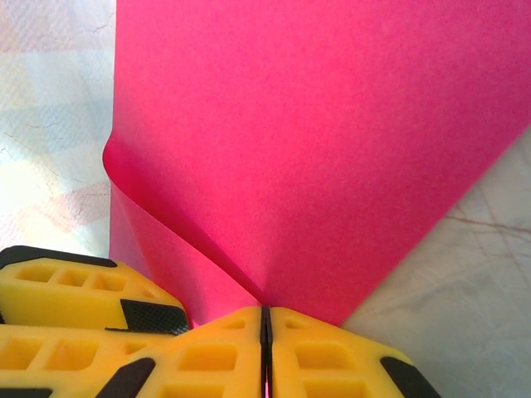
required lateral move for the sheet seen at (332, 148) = right
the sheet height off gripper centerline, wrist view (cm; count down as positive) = -5.4
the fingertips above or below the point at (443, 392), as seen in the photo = above
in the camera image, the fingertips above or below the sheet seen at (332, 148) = below
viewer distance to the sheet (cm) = 6.2
